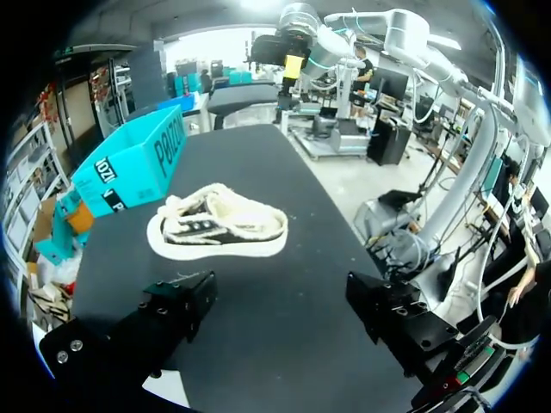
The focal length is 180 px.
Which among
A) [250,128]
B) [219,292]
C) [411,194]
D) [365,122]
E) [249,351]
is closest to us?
[249,351]

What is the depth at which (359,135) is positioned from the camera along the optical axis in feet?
6.12

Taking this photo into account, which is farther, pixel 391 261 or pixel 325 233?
pixel 391 261

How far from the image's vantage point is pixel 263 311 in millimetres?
237

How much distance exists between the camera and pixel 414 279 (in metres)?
0.69

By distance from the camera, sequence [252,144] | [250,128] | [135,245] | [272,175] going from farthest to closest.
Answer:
[250,128], [252,144], [272,175], [135,245]

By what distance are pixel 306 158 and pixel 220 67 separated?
3.96 m

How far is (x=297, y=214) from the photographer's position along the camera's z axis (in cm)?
37.2

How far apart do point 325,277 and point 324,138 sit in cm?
225.7

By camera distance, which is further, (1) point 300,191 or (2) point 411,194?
(2) point 411,194

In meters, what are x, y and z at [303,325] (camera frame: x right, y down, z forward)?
(0.033, 0.162, 0.223)

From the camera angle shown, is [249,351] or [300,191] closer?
[249,351]

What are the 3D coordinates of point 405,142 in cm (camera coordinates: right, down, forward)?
(159.8, -88.5, 179.3)

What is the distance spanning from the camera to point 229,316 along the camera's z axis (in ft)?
0.75

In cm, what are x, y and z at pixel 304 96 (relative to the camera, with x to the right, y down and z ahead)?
(45.6, -218.0, 293.8)

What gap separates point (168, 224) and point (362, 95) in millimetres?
2563

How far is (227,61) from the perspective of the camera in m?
3.36

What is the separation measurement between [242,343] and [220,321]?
4.6cm

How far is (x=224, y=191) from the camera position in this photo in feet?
0.91

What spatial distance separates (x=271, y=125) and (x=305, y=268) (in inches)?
26.12

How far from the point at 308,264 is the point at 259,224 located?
0.11 metres

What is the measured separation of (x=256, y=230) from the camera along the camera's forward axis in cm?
30.7

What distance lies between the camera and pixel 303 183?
1.461ft
